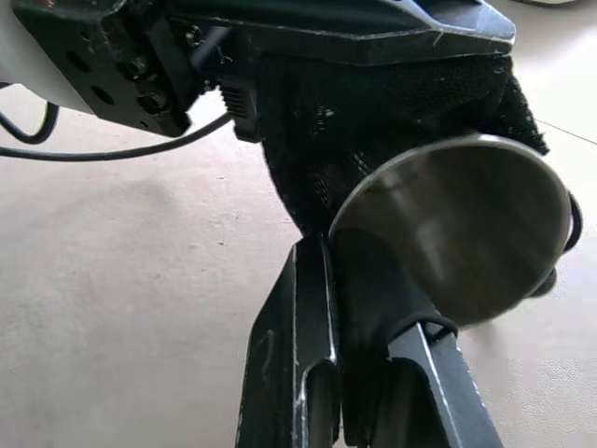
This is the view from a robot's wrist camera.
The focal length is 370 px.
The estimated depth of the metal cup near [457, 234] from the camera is 11.4 cm.
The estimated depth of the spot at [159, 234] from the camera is 20.6 cm.
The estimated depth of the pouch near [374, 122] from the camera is 8.4 cm.
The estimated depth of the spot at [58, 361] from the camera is 16.2 cm.
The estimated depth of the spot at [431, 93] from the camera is 7.9 cm.
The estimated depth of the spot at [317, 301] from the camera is 6.4 cm.
